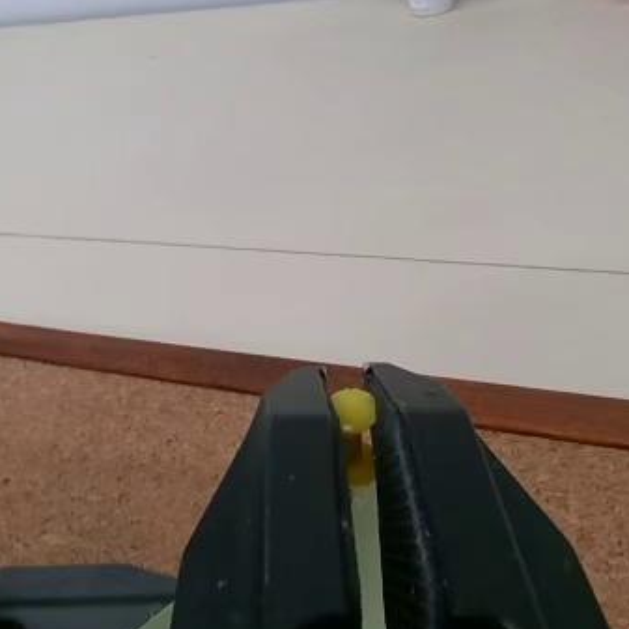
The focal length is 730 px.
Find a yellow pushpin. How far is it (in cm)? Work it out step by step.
Position in the image: (357, 407)
Edge pixels: (350, 388), (370, 485)
Apparent span = √((370 − 350)² + (485 − 388)²) = 99 px
Real span ≈ 1.2 cm
Depth = focal length × real span / apparent span = 730 × 1.2 / 99 = 8.8 cm
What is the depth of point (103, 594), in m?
0.119
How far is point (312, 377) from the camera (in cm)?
9.2
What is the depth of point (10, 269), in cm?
37.4
